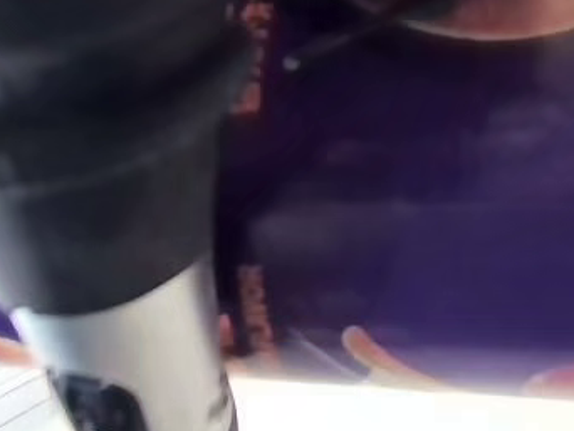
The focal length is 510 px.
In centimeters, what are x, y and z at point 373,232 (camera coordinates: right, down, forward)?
(1.3, 0.2, 7.7)

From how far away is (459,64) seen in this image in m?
0.08

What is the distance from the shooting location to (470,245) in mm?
76

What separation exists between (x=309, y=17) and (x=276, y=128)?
2.0cm

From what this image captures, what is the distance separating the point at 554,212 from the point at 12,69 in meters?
0.07

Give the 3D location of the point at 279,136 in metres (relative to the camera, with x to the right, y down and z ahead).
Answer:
(-0.001, -0.012, 0.079)

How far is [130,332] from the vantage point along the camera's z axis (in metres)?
0.07

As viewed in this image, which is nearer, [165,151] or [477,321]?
[165,151]

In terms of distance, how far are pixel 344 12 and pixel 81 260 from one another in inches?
2.18

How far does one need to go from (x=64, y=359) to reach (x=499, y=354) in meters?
0.06

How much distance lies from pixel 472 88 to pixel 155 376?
62mm

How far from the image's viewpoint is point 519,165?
0.07m

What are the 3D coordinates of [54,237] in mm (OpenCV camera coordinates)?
(-28, 3, 60)

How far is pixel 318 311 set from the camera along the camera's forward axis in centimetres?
8.3

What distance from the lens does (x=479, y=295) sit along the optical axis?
78mm

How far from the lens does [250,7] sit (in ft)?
0.27

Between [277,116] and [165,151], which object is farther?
[277,116]

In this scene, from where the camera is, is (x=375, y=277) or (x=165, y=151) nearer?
(x=165, y=151)

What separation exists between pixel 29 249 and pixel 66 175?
0.040ft

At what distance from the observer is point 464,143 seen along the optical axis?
74 millimetres

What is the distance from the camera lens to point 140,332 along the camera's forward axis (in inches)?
2.72
